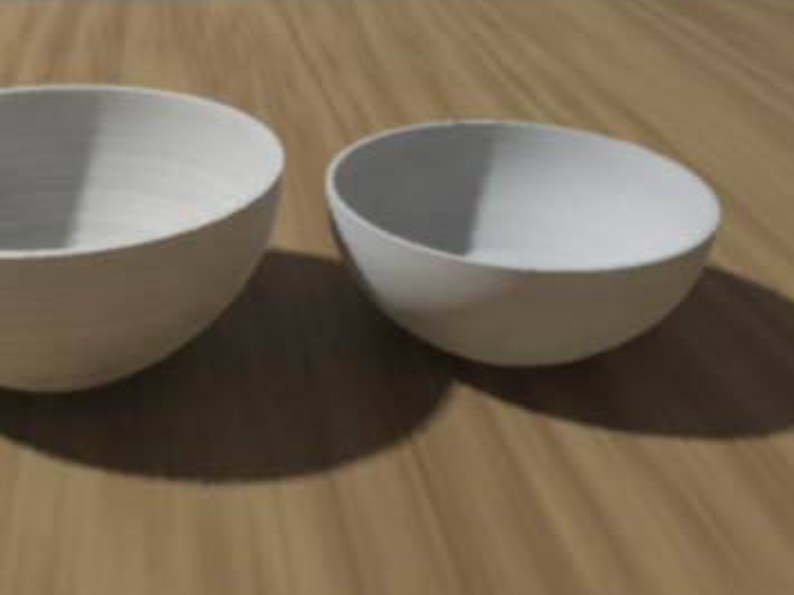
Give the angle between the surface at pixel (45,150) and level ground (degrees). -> Approximately 72°.
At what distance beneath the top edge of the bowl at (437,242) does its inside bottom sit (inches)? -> Approximately 1.3 inches.
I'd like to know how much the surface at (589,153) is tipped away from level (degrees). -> Approximately 85°.
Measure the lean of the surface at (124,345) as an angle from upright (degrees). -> Approximately 31°.
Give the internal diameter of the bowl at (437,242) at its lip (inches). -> Approximately 3.6 inches.
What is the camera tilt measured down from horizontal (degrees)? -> Approximately 28°.
